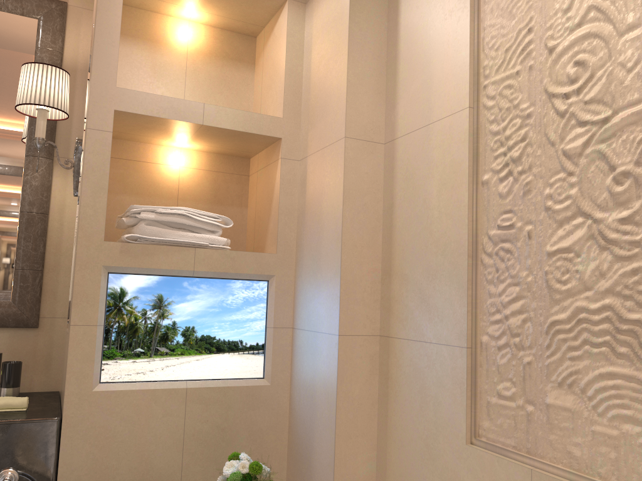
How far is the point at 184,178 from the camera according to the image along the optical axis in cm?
232

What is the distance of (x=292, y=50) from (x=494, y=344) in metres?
1.39

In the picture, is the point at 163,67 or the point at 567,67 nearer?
the point at 567,67

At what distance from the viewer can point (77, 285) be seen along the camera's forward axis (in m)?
1.77

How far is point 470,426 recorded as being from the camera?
1413mm

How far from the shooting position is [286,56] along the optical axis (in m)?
2.16

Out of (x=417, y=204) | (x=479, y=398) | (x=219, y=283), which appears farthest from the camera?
(x=219, y=283)

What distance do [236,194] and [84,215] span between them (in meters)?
0.75

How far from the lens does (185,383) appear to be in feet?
6.24

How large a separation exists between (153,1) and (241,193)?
846mm

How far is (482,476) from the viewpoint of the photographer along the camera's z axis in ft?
4.40

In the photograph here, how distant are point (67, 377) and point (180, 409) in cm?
38

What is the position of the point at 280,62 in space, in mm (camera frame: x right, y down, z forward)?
(-160, -707, 2204)

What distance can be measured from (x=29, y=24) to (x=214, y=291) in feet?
4.32

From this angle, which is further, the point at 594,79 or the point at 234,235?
the point at 234,235

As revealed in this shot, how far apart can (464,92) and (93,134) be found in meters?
1.18

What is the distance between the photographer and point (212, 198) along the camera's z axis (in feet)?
7.78

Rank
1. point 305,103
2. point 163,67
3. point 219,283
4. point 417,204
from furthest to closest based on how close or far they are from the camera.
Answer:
point 163,67 > point 305,103 > point 219,283 > point 417,204

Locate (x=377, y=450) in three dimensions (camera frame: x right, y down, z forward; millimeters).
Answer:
(180, 668, 1764)

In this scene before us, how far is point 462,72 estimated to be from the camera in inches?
60.3

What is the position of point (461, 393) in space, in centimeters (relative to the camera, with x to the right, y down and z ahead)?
(36, 39, 143)

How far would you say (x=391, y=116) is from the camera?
1.85 m

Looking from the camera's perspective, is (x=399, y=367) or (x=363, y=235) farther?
(x=363, y=235)
